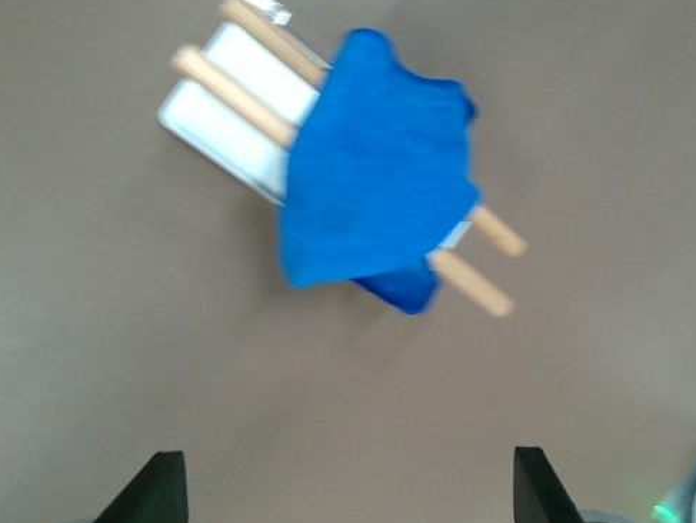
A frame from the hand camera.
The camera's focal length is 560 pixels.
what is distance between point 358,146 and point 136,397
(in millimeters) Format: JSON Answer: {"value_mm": 271}
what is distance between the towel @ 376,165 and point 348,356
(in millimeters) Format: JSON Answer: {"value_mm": 214}
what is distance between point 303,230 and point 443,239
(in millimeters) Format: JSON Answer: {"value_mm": 80}
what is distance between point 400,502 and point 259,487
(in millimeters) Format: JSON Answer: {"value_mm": 131}
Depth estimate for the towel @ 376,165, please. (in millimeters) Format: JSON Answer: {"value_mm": 299}
